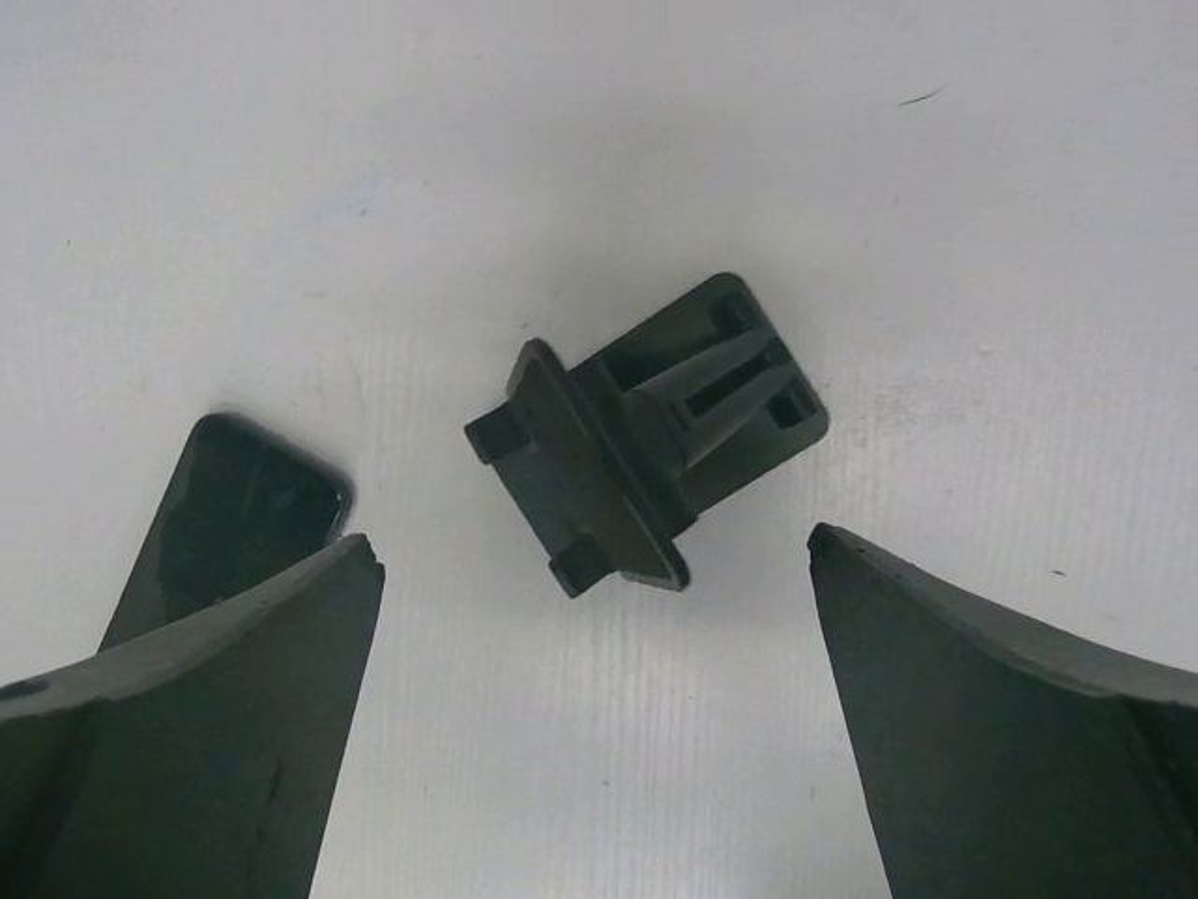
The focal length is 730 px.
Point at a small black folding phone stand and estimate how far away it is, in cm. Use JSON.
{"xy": [618, 448], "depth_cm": 17.2}
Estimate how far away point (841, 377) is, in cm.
26.3
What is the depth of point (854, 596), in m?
0.123
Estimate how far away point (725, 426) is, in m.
0.201
